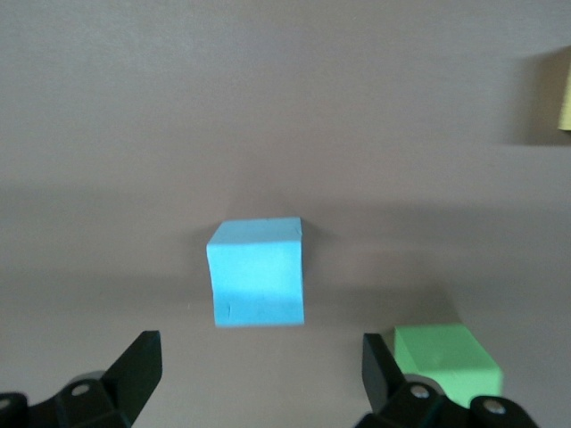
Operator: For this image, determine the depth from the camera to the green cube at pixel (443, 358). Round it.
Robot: ~26 cm
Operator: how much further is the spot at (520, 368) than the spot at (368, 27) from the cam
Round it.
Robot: ~7 cm
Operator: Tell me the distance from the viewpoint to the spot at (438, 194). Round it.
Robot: ~27 cm
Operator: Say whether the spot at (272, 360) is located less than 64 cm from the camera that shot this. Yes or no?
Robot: Yes
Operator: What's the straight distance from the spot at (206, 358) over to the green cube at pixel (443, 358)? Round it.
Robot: ~20 cm
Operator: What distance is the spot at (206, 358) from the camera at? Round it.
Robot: ~31 cm
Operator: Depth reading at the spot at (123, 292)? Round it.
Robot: ~30 cm
